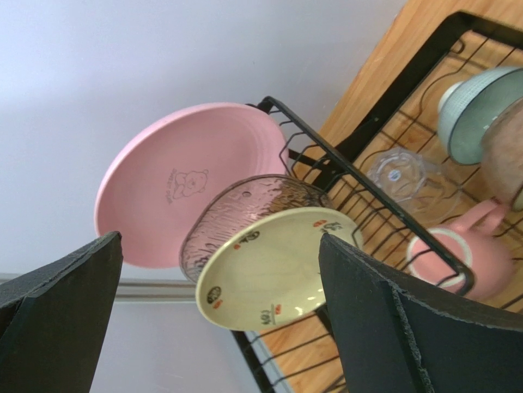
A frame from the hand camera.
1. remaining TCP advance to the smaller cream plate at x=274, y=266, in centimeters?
about 7.8 centimeters
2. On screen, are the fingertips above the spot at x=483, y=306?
yes
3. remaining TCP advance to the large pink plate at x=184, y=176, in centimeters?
about 15.6 centimeters
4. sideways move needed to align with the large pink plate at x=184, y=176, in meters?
left by 0.037 meters
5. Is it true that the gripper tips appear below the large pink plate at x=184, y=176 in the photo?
yes
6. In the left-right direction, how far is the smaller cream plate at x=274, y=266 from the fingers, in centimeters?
right by 4.7 centimeters
